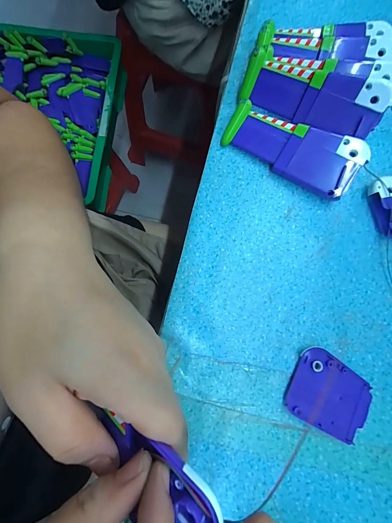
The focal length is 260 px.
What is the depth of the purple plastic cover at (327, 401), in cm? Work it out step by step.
Edge pixels: (290, 376), (367, 417)
Physical span ~ 6.6 cm
Apparent span = sqrt((367 - 290)**2 + (417 - 376)**2) = 87 px
Distance from the camera = focal length * physical span / apparent span = 260 * 6.6 / 87 = 19.7 cm
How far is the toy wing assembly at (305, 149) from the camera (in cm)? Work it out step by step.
Edge pixels: (226, 127), (357, 172)
Physical span ~ 12.2 cm
Apparent span = sqrt((357 - 226)**2 + (172 - 127)**2) = 139 px
Distance from the camera = focal length * physical span / apparent span = 260 * 12.2 / 139 = 22.8 cm
